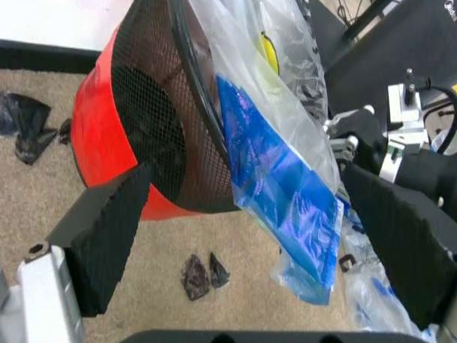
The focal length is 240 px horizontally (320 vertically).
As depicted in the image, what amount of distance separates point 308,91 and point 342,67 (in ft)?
1.754

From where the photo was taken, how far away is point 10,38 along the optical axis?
40.6 cm

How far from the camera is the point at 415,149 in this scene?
0.739ft

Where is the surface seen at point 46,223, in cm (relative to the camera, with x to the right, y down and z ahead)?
(-30.8, 6.6, 40.6)

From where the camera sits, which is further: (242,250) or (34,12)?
(242,250)

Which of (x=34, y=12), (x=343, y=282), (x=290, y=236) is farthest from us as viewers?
(x=343, y=282)

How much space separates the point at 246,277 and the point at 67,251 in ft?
1.845

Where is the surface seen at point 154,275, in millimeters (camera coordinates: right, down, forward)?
(-146, 154, 478)

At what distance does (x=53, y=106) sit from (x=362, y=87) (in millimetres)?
767

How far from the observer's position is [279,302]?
0.632 m

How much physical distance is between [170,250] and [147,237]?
0.167 feet

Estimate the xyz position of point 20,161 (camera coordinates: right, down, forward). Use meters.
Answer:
(-0.358, -0.012, 0.412)

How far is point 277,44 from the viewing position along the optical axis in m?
0.291

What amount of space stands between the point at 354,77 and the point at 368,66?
3.9 centimetres

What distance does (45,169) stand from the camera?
0.429 m

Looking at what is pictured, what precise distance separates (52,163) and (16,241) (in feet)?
0.366

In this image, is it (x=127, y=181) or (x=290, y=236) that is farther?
(x=290, y=236)

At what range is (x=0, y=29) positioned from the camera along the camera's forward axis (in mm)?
388

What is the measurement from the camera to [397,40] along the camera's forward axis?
0.630 meters

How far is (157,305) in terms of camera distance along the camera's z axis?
0.463 metres

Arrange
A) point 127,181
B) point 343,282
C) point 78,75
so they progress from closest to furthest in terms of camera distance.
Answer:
point 127,181 → point 78,75 → point 343,282

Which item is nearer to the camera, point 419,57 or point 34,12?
point 34,12

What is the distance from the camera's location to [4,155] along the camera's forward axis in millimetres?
402
